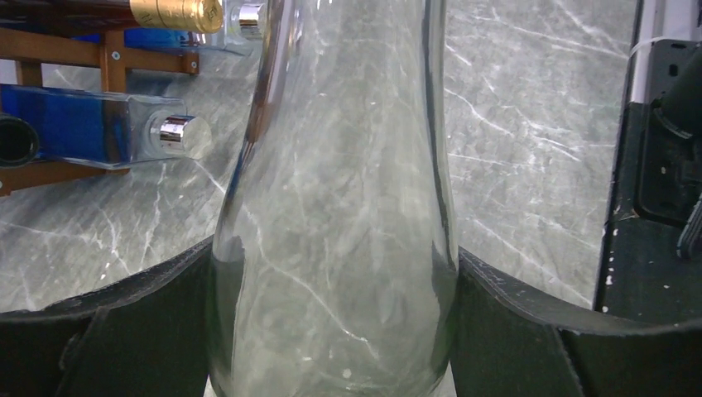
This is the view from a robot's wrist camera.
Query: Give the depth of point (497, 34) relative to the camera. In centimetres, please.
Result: 39.1 cm
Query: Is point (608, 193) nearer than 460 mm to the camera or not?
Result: Yes
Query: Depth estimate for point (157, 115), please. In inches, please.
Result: 10.9 in
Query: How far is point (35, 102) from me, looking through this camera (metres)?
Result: 0.291 m
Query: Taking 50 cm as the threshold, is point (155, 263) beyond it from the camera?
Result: No
